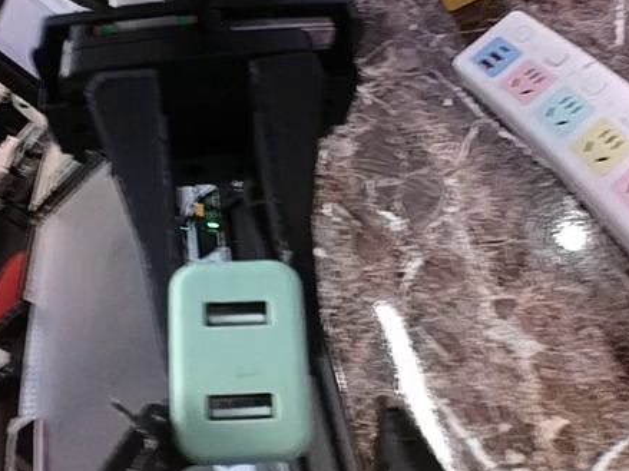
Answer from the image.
(1) If someone meant to list the white socket strip and the plug from right to left but mistakenly went left to right, which would they name first, the white socket strip or the plug?
Solution: The plug.
(2) If you set aside whichever of the white socket strip and the plug is farther from the camera, is the plug what remains?
Solution: Yes.
(3) From the viewpoint of someone looking back toward the camera, is the white socket strip on their left or right?
Solution: Left.
